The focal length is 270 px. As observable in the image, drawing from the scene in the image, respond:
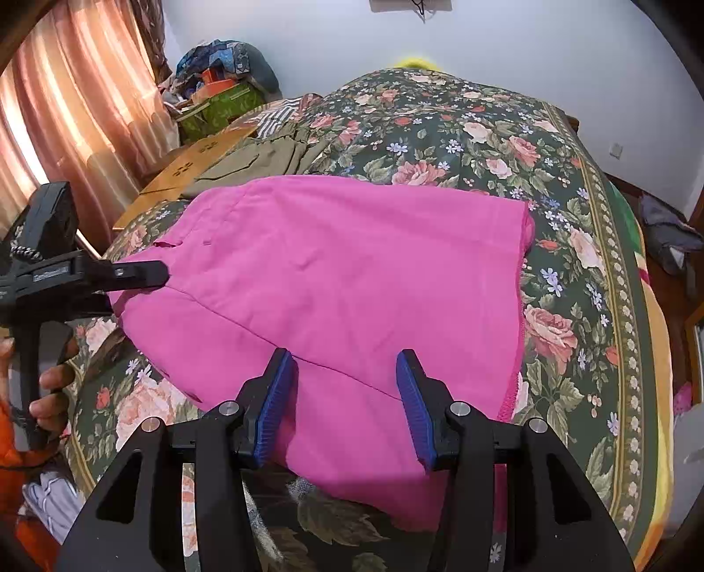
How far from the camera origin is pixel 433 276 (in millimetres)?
149

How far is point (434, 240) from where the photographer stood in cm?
16.9

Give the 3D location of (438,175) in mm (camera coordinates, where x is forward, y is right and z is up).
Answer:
(277, 107, 133)

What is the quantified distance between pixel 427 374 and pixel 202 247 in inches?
7.00

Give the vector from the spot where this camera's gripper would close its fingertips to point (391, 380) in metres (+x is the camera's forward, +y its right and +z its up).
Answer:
(-0.018, 0.019, -0.001)

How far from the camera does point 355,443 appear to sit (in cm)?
9.4

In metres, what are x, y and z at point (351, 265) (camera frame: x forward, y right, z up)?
(0.155, 0.004, 0.015)

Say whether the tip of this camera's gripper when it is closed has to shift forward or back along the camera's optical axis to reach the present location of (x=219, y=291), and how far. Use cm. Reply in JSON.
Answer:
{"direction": "forward", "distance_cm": 2.2}

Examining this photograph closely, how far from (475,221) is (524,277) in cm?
6.3

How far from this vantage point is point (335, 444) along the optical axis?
9.5 centimetres

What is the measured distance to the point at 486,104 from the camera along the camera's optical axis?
1.202 ft

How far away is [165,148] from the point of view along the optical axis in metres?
1.308

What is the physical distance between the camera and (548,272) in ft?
0.605

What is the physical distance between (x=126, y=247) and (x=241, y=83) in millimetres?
1587

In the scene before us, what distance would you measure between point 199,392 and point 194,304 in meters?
0.058

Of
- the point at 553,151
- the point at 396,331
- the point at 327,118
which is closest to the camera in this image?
the point at 396,331

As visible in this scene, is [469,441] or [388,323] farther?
[388,323]

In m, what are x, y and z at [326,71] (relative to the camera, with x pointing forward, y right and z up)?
(1.219, -0.105, 1.313)

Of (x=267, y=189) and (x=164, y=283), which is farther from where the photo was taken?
(x=267, y=189)

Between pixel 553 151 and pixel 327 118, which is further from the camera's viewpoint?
pixel 327 118

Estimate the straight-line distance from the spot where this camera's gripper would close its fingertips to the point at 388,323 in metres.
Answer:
0.029

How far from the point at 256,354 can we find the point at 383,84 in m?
0.692

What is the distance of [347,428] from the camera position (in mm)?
99

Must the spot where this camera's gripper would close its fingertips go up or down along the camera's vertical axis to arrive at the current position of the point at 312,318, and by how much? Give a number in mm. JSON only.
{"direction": "up", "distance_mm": 23}

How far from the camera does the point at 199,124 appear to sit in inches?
50.11

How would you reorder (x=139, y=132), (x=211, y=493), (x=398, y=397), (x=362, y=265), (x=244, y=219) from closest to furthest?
(x=211, y=493)
(x=398, y=397)
(x=362, y=265)
(x=244, y=219)
(x=139, y=132)

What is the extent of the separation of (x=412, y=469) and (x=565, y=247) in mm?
248
